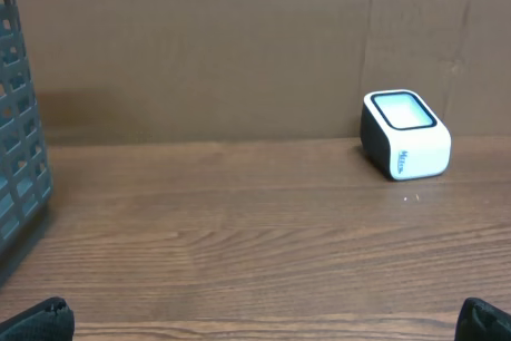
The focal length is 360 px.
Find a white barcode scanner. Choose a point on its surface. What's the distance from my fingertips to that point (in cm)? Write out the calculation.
Where the fingertips would meet: pixel (256, 318), depth ≈ 9.5 cm
White barcode scanner: pixel (405, 137), depth ≈ 47.3 cm
Ahead = object depth − fingertip depth = 47.3 − 9.5 = 37.8 cm
Right of the fingertips ≈ 19.2 cm
Down from the fingertips ≈ -10.3 cm
Straight-line distance = √(ahead² + right² + down²) = √(37.8² + 19.2² + (-10.3)²) = 43.6 cm
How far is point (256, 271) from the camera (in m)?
0.349
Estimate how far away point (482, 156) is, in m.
0.551
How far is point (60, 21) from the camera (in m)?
0.563
